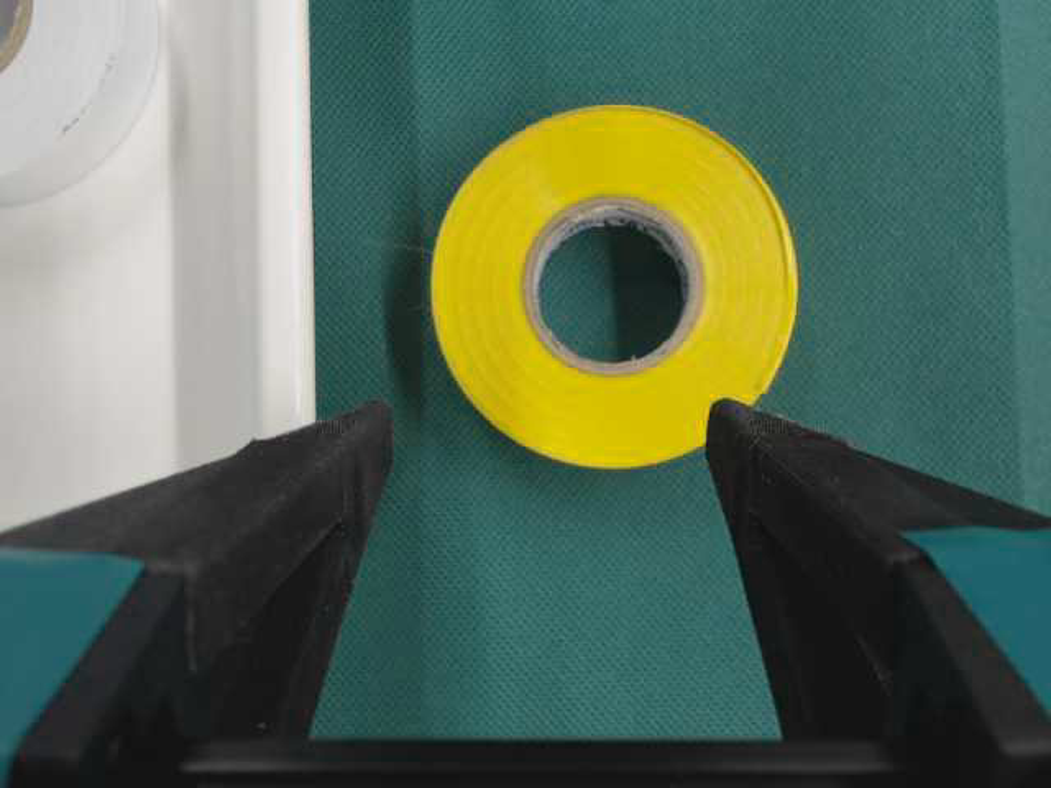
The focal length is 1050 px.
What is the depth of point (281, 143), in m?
0.19
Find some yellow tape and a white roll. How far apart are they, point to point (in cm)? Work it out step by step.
Yellow tape: at (596, 164), depth ≈ 21.0 cm
White roll: at (78, 58), depth ≈ 21.7 cm
Difference across the image ≈ 11.0 cm
Depth difference = 21.7 − 21.0 = 0.7 cm
Distance = √(difference across the image² + depth difference²) = √(11.0² + 0.7²) = 11.0 cm
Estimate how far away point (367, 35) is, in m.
0.23
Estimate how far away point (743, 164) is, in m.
0.21
